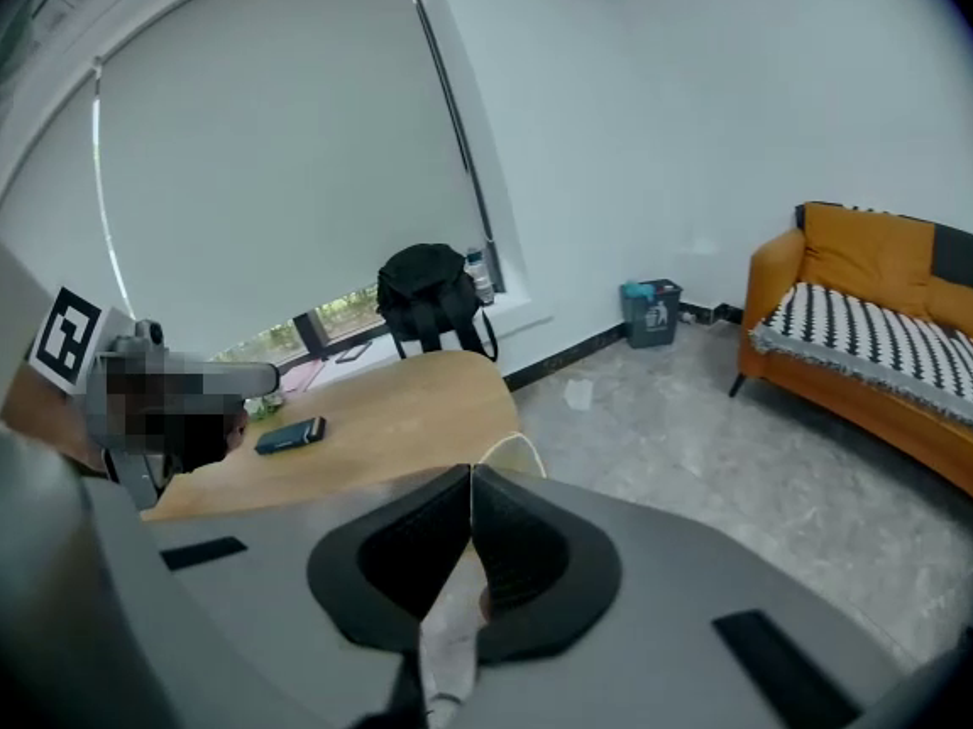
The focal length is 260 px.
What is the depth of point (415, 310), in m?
0.904
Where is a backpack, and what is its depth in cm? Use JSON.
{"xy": [427, 298], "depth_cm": 91.6}
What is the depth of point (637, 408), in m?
0.822
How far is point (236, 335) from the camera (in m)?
0.859
